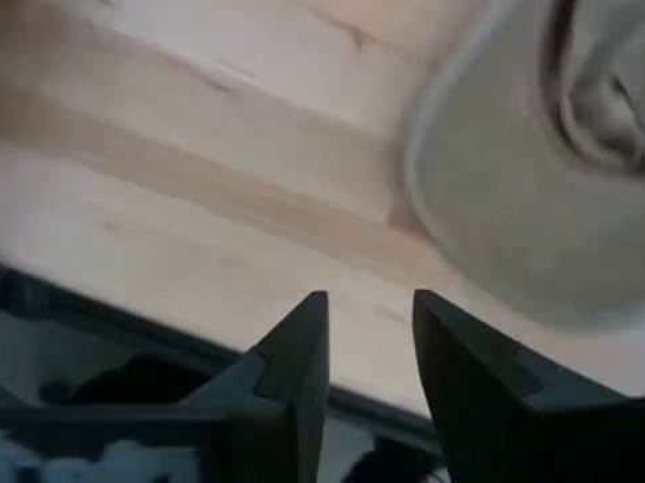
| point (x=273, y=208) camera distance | 241 mm. |
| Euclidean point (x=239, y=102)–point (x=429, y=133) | 102 mm. |
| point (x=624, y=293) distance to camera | 238 mm. |
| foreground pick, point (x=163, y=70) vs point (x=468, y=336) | Point (x=468, y=336). |
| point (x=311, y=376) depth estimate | 70 mm. |
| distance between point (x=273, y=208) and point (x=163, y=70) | 92 mm. |
